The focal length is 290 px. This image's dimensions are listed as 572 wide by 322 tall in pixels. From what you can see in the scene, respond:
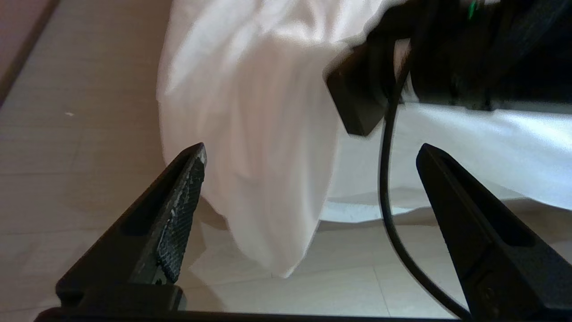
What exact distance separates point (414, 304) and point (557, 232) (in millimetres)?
851

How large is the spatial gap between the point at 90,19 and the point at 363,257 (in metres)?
1.670

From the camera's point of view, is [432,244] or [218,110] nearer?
[218,110]

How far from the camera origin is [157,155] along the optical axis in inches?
42.02

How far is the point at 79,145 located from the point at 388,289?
3.843 feet

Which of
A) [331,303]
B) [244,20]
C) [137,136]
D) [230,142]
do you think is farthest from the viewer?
[137,136]

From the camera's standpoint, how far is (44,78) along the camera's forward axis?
3.834ft

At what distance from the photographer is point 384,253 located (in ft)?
3.400

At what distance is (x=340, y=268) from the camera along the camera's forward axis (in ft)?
3.171

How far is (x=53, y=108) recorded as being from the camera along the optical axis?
1090 millimetres

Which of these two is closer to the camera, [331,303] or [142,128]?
[331,303]

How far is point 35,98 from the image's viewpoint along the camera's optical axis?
3.613 ft

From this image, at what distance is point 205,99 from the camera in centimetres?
40.8

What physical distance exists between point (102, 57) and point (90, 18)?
32.3 centimetres

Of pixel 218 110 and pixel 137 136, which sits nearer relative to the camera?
pixel 218 110

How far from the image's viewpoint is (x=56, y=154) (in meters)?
0.982

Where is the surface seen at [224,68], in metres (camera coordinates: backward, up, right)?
(-0.430, 0.141, -0.090)

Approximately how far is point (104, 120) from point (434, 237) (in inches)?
53.01

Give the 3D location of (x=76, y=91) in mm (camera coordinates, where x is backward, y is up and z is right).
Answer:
(-1166, 295, -841)

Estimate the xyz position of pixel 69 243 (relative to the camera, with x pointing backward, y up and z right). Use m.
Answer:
(-0.823, -0.223, -0.613)

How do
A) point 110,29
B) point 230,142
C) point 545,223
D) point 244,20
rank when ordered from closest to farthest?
point 230,142
point 244,20
point 545,223
point 110,29

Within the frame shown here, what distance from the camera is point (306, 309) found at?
87.2 cm

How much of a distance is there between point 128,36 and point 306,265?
4.480 feet
